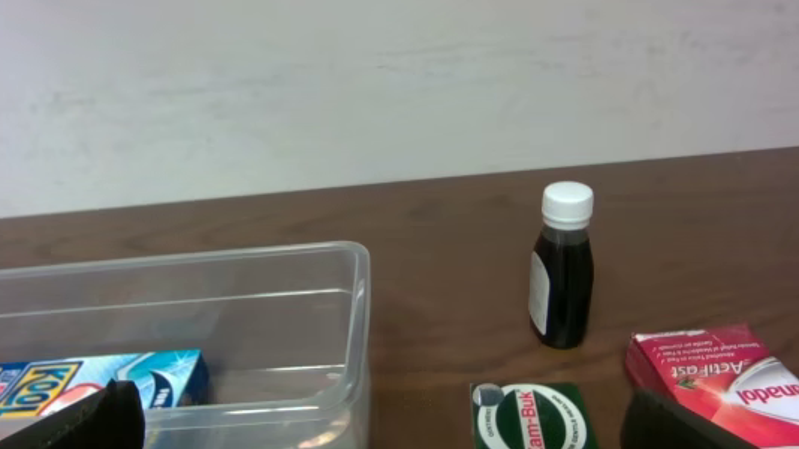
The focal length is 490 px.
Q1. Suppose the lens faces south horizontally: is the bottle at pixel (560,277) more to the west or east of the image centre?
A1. west

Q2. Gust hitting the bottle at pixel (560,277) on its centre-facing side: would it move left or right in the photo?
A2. right

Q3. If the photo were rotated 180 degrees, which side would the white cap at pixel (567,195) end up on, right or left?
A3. left

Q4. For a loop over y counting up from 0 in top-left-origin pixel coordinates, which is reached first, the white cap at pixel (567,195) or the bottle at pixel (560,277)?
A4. the white cap

